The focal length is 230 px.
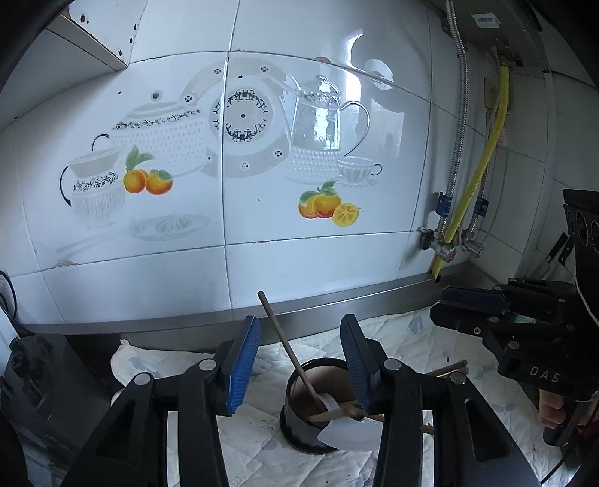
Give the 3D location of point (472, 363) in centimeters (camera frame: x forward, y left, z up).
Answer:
(36.9, -38.4, -23.0)

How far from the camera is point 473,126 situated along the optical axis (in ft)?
1.13

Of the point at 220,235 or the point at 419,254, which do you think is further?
the point at 419,254

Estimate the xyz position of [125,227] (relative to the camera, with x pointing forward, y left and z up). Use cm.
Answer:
(22.9, 22.1, 4.2)

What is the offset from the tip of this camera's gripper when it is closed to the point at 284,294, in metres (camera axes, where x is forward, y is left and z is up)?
(0.241, 0.025, -0.021)

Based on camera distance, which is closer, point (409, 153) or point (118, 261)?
point (118, 261)

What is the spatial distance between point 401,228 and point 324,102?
262mm

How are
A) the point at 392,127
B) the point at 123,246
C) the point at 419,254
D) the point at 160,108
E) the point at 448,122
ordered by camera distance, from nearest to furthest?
the point at 160,108
the point at 123,246
the point at 392,127
the point at 448,122
the point at 419,254

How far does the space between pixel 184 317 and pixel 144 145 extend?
251mm

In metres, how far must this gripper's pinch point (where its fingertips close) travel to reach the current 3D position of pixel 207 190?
0.20

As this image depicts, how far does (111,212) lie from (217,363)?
26.5 centimetres

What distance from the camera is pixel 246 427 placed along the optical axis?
271mm

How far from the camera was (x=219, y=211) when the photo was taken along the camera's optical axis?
0.27 m

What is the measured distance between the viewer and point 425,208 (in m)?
0.40

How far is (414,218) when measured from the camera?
0.40 meters

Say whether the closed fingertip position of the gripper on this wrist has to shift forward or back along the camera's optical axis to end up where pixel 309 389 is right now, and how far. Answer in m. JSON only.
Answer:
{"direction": "forward", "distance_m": 0.131}

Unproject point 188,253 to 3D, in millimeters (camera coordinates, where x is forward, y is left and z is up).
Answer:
(281, 148, 9)

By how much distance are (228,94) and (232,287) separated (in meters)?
0.26

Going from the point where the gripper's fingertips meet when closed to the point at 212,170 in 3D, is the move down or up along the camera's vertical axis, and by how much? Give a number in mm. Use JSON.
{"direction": "up", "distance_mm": 141}

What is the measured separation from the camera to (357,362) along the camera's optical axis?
8.6cm

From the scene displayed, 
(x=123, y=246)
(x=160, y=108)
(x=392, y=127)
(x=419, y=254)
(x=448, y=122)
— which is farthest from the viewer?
(x=419, y=254)

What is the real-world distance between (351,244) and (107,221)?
0.37m

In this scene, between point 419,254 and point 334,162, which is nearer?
point 334,162

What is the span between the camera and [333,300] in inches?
15.35

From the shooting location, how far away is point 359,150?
29.6cm

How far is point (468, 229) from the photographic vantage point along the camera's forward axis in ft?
1.42

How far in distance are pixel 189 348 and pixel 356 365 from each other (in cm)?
32.2
